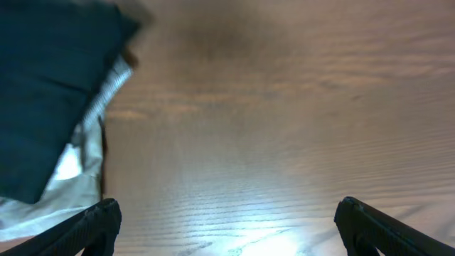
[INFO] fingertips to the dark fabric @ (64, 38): 160 mm to the left / 53 mm up / 166 mm forward
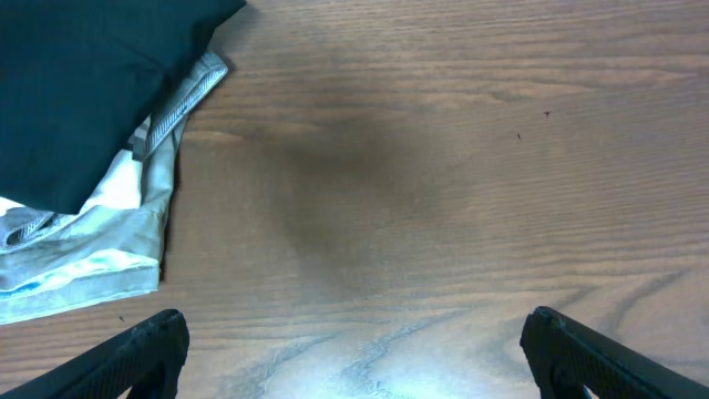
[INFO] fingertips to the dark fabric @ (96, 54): 177 mm to the left / 54 mm up / 190 mm forward
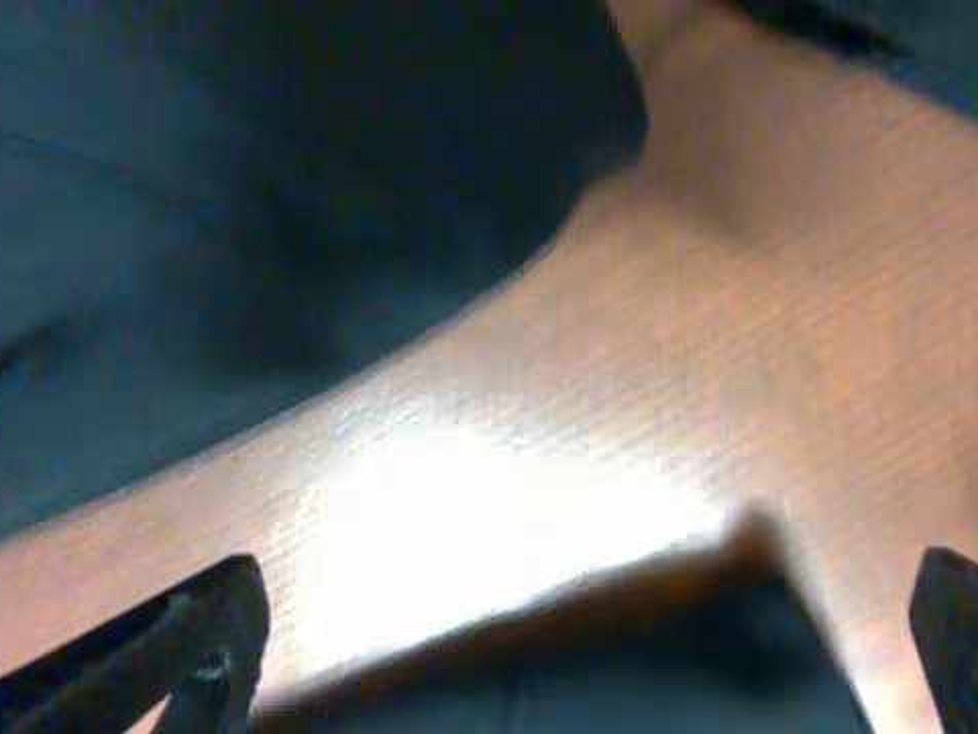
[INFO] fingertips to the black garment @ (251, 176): 65 mm to the left / 51 mm up / 61 mm forward
